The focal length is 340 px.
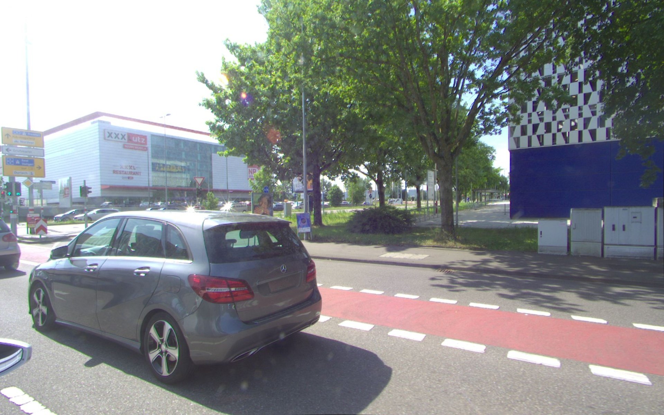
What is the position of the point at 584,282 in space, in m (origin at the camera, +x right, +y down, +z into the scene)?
(5.86, 1.53, 7.88)

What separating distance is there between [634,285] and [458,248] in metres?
5.31

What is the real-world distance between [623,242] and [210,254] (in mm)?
11761

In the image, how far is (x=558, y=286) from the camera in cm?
727

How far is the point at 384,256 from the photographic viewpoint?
11427mm

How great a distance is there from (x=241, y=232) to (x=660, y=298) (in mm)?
7655

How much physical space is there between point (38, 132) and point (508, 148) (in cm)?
3118

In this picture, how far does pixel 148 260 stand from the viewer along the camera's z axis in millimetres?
3153

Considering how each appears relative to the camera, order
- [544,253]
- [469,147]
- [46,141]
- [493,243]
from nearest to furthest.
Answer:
[544,253] < [493,243] < [469,147] < [46,141]

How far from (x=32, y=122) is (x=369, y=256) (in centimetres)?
2477

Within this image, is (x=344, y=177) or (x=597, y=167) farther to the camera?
(x=344, y=177)

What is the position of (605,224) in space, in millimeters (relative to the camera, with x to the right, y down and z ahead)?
(8212, 326, 10215)

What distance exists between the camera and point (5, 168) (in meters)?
20.2

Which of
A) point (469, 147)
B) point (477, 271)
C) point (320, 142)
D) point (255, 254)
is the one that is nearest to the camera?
point (255, 254)

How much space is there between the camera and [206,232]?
3105 mm

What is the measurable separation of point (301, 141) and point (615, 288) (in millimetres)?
13427

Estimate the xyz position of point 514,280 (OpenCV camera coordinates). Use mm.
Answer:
(4338, 1516, 8071)

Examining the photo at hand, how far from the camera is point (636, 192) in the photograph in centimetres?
2081

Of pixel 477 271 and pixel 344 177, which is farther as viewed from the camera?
pixel 344 177

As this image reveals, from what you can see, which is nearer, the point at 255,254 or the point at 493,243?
the point at 255,254

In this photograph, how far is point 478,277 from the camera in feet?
27.5

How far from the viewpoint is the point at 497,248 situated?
1196cm

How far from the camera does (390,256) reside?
11325 mm
